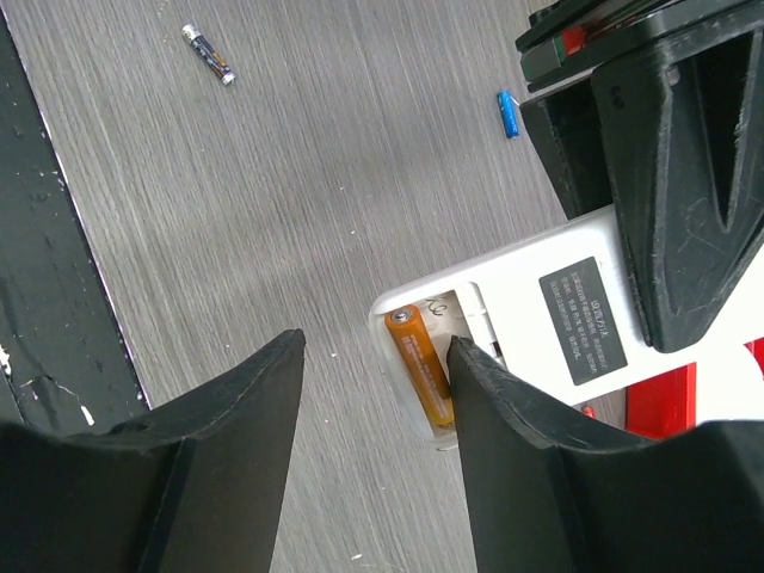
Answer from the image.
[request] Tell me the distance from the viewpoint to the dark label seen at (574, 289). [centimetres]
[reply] 13.2
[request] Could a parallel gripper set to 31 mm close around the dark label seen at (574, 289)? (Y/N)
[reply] Y
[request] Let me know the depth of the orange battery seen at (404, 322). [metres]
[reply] 0.135
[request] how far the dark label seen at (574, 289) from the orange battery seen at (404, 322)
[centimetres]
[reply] 4.9
